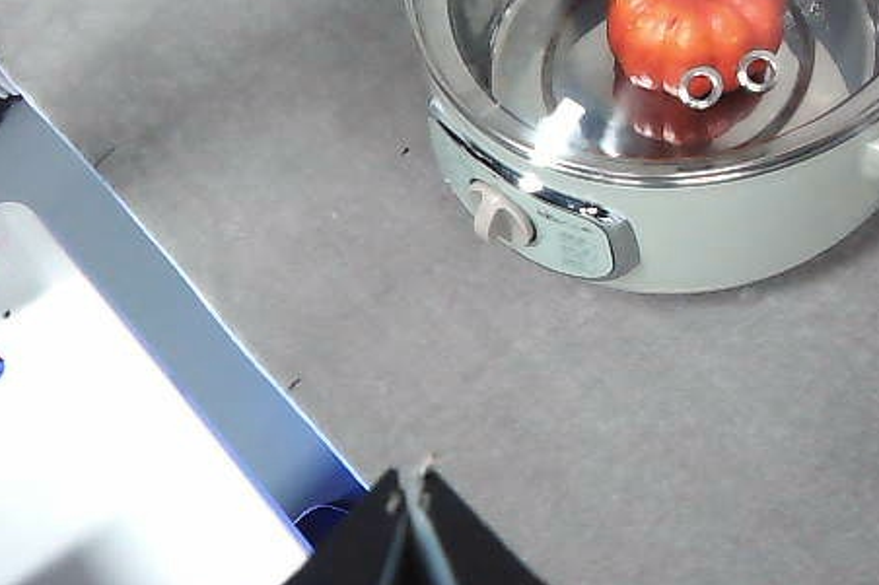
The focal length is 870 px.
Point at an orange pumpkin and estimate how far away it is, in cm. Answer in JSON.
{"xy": [699, 4], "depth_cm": 38.8}
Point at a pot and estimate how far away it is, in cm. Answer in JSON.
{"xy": [574, 170], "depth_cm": 35.5}
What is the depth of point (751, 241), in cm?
38.3
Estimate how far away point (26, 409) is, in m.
0.528
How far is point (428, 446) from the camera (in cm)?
46.9
